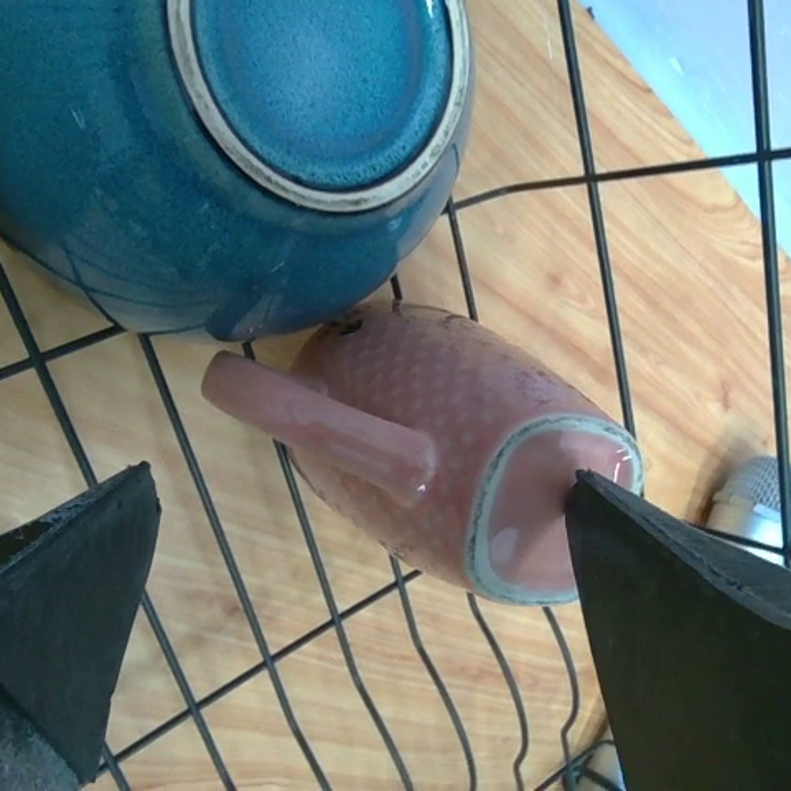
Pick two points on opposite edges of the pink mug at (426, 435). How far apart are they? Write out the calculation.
True size ≈ 5.7 cm
Opposite edges: (359, 525), (499, 338)
Apparent size = √((499 - 359)² + (525 - 338)²) = 234 px
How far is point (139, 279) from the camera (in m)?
0.14
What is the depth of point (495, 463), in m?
0.15
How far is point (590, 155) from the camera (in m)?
0.28
